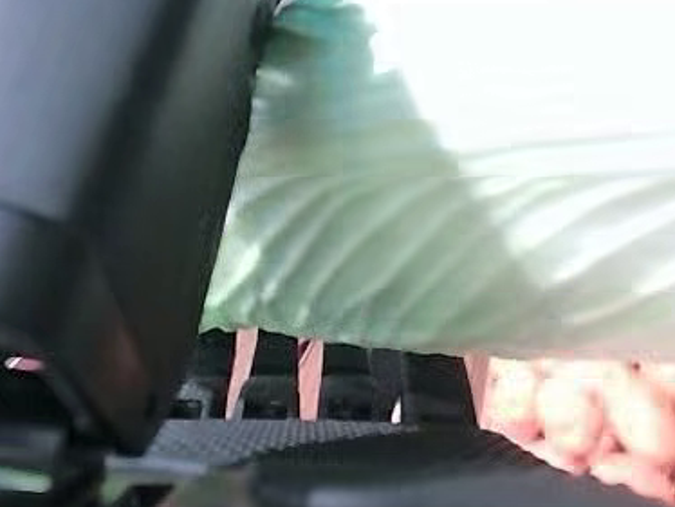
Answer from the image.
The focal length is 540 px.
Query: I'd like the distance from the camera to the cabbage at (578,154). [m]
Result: 0.083
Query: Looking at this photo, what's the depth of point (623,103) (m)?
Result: 0.081
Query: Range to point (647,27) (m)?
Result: 0.081
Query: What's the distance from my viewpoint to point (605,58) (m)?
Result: 0.082
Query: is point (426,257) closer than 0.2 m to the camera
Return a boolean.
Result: true
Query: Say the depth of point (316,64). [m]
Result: 0.092
